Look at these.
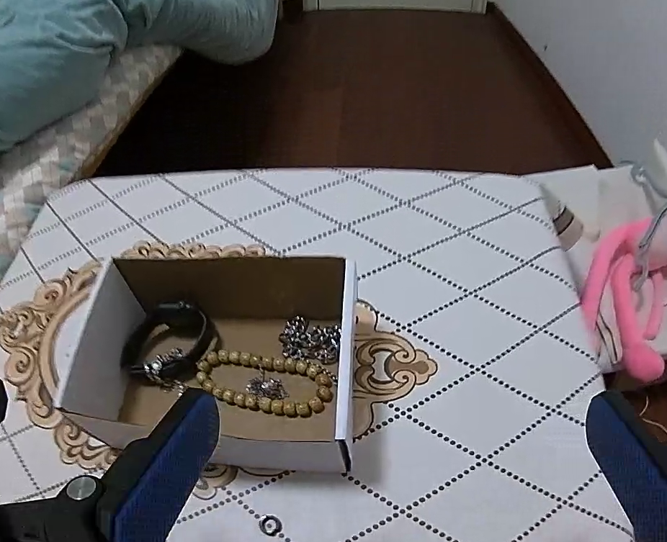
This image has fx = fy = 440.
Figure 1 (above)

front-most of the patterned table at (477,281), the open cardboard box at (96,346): the open cardboard box
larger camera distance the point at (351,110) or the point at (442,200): the point at (351,110)
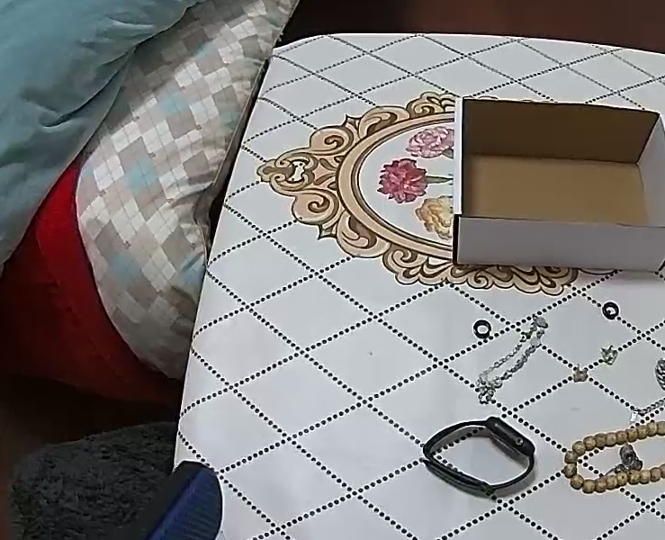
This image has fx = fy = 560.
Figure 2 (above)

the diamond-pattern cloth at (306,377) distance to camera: 42 centimeters
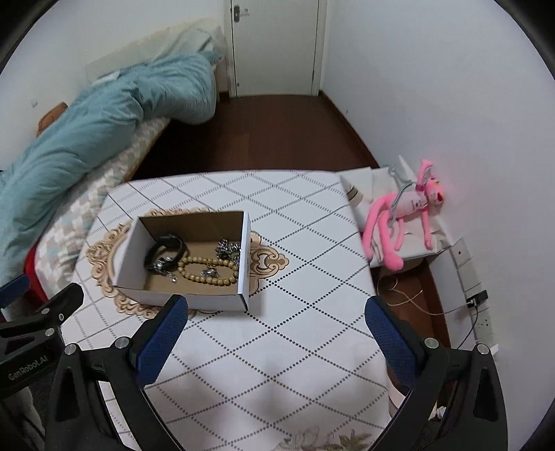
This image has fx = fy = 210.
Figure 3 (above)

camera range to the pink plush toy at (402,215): 69 centimeters
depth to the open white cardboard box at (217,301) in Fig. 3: 24 centimeters
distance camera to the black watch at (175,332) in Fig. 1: 34 centimeters
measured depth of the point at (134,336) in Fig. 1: 32 centimeters
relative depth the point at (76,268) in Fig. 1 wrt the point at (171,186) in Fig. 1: -6 centimeters
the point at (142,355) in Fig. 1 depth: 33 centimeters
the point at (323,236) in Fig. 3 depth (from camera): 36 centimeters
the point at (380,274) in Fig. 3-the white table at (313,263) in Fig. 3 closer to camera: the white table at (313,263) in Fig. 3
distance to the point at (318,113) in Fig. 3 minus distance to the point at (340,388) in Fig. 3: 142 centimeters
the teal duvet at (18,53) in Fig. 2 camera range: 43 centimeters
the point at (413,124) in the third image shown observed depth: 69 centimeters
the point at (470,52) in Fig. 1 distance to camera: 162 centimeters
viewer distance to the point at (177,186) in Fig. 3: 43 centimeters
